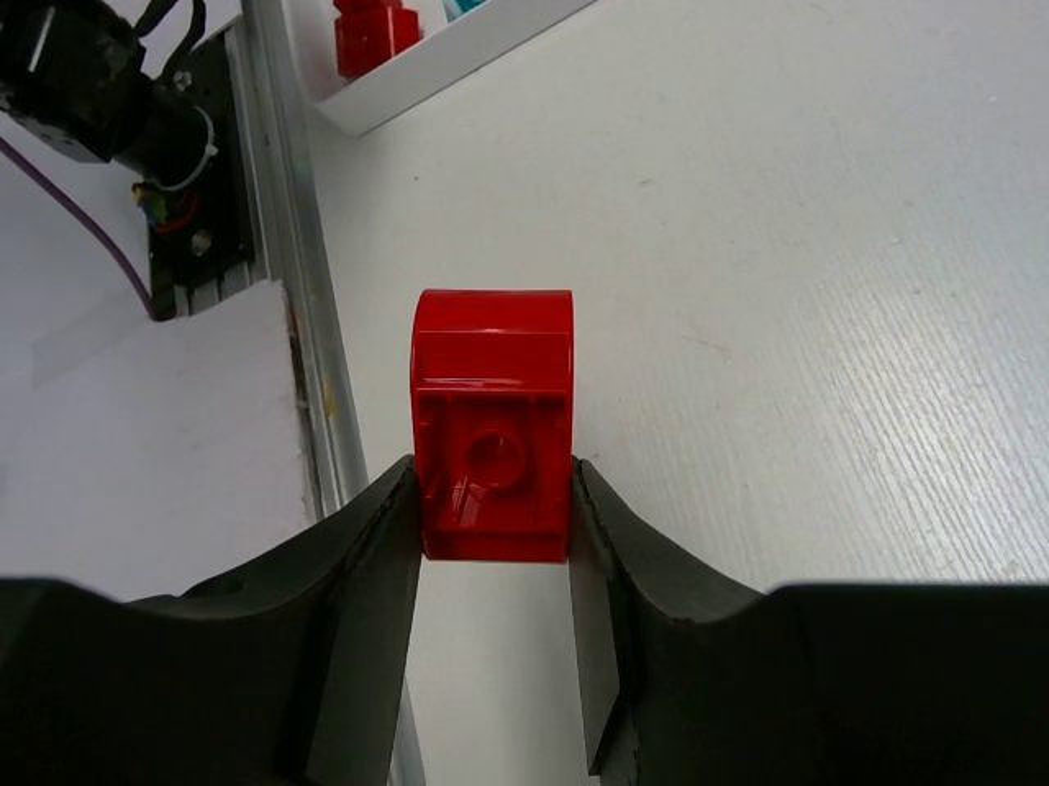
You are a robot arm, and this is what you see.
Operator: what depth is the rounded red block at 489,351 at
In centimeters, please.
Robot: ~12.9 centimeters
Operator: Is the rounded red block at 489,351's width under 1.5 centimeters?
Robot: no
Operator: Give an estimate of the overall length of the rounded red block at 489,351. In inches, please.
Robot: ~2.3 inches
